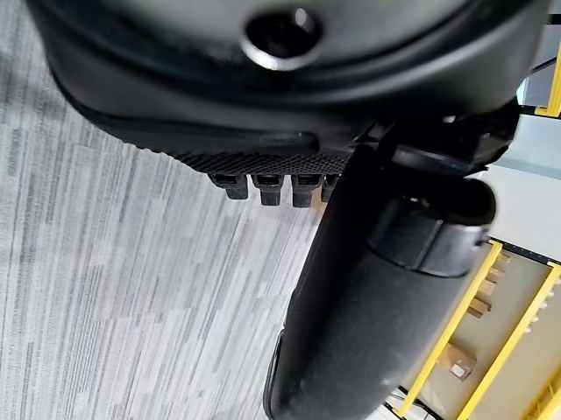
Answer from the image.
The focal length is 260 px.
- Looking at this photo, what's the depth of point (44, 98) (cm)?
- Around 44.6 cm.
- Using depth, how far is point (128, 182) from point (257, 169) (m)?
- 0.606 m
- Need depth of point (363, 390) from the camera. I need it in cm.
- The depth is 7.5 cm.
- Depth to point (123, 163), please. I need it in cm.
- Estimated at 57.3 cm.
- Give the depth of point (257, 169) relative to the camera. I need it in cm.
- Roughly 10.9 cm from the viewpoint.
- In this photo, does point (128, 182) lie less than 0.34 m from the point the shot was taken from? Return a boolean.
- false
